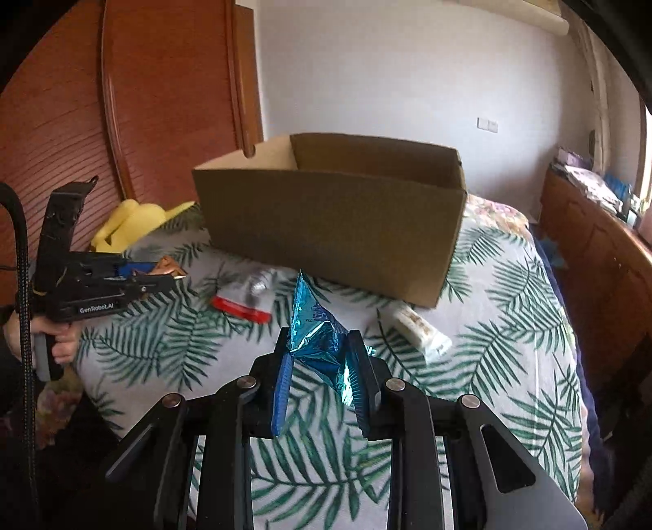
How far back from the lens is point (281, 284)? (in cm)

27.3 centimeters, roughly.

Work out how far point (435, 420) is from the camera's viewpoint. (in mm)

60 millimeters, roughly.

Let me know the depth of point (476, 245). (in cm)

I'd estimate 31.5 centimeters.

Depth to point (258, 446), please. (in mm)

Roughly 136 millimeters.

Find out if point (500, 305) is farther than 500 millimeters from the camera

no

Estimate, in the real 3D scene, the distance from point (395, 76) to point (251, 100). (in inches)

The distance is about 47.8 inches.

